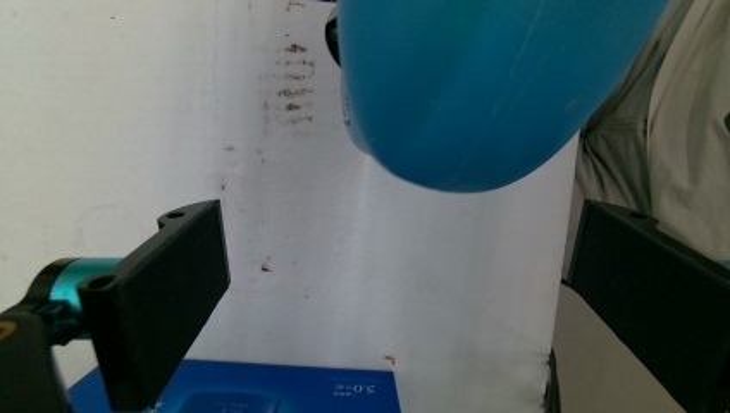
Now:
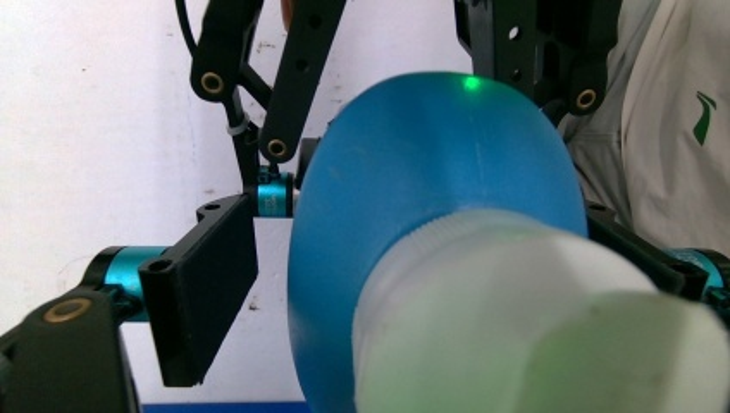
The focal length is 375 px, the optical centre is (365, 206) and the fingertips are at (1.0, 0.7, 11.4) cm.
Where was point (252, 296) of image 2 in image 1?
[265, 257]
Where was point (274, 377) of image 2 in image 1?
[283, 341]
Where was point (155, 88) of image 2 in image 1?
[182, 40]
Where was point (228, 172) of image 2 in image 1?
[250, 130]
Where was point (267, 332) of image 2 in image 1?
[278, 294]
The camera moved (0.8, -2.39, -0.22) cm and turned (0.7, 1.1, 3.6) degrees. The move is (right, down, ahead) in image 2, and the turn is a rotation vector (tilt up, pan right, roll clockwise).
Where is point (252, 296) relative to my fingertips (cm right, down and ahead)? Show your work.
Match in image 1: (265, 257)
Lens distortion: small
Corrected for the turn = (265, 257) rotated by (-0.7, -1.1, -3.6) degrees = (261, 268)
Parallax in y = 268 − 296 = -28 px
Pixels from centre = 268 − 206 = 62 px
Depth = (focal length × move down − pixels from centre × move ahead) / parallax = (375 × (-2.39) − 62 × (-0.22)) / (-28) = (-896.25 − (-13.64)) / (-28) = -882.61 / (-28) = 31.5 cm
Right of the camera = (x − centre x) × depth / focal length = (252 − 365) × 31.5 / 375 = -9.5 cm
Down from the camera = (y − centre y) × depth / focal length = (296 − 206) × 31.5 / 375 = 7.6 cm
Offset = (right, down, depth) − fingertips = (-9.5, 7.6, 31.5) − (1.0, 0.7, 11.4) = (-10.5, 6.9, 20.1) cm
Between the fingers? no
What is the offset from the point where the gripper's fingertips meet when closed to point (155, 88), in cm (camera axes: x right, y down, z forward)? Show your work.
Match in image 1: (182, 40)
Lens distortion: small
Corrected for the turn = (182, 40) rotated by (-0.7, -1.1, -3.6) degrees = (164, 56)
Parallax in y = 56 − 88 = -32 px
Pixels from centre = 56 − 206 = -150 px
Depth = (focal length × move down − pixels from centre × move ahead) / parallax = (375 × (-2.39) − (-150) × (-0.22)) / (-32) = (-896.25 − 33) / (-32) = -929.25 / (-32) = 29.0 cm
Right of the camera ≈ -16.4 cm
Down from the camera ≈ -9.2 cm
Offset = (right, down, depth) − fingertips = (-16.4, -9.2, 29.0) − (1.0, 0.7, 11.4) = (-17.4, -9.9, 17.6) cm
Between the fingers? no
